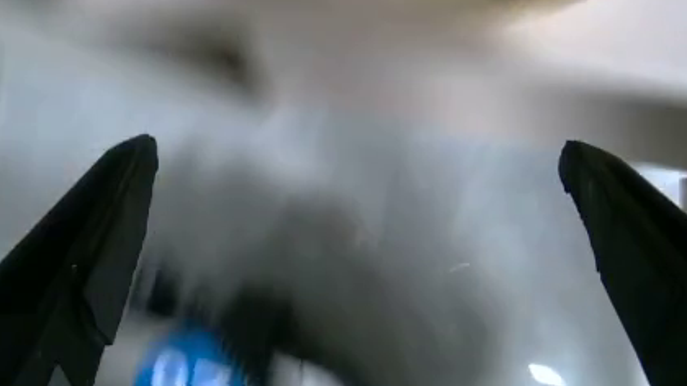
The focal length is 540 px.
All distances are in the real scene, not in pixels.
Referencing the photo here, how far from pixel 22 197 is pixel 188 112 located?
0.26m

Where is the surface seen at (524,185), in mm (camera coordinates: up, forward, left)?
(8, 577, -191)

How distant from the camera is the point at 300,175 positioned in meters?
0.62

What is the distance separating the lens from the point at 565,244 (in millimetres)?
574

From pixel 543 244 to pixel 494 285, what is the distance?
68 millimetres

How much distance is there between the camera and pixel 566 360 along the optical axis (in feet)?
1.91

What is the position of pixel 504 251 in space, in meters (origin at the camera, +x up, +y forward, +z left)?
(-0.062, 0.587, -0.172)

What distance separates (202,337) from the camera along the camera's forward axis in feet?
1.38

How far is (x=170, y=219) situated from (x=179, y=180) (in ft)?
0.17

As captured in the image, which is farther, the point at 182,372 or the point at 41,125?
the point at 41,125

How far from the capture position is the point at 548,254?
0.58 metres

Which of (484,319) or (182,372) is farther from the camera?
(484,319)

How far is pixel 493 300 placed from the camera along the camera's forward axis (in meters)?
0.59

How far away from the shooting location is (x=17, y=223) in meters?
0.70

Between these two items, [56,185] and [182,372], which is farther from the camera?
[56,185]

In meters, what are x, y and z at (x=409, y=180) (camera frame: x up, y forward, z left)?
(0.014, 0.600, -0.073)

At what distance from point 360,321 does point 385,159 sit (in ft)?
0.61

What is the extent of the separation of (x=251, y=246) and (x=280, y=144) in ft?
0.42

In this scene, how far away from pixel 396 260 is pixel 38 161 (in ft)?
1.58

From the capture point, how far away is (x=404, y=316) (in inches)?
24.11

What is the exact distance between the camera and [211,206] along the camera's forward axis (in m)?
0.65
